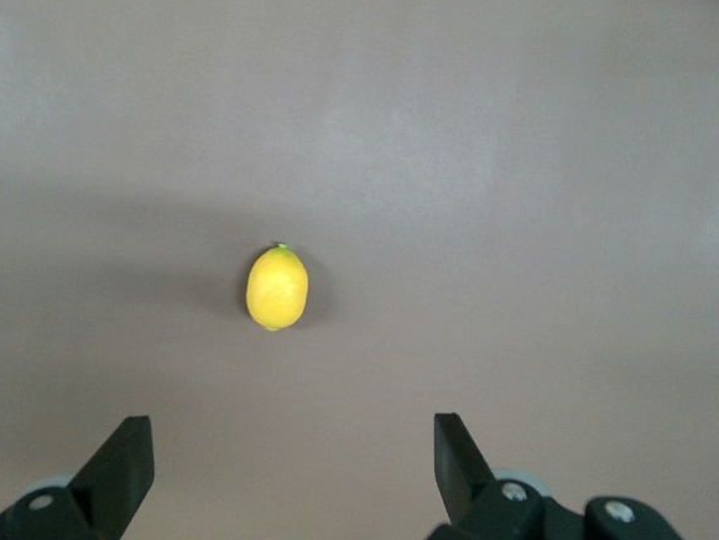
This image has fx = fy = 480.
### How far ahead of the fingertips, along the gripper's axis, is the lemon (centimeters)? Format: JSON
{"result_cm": 32.3}

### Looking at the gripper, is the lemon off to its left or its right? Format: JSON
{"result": "left"}

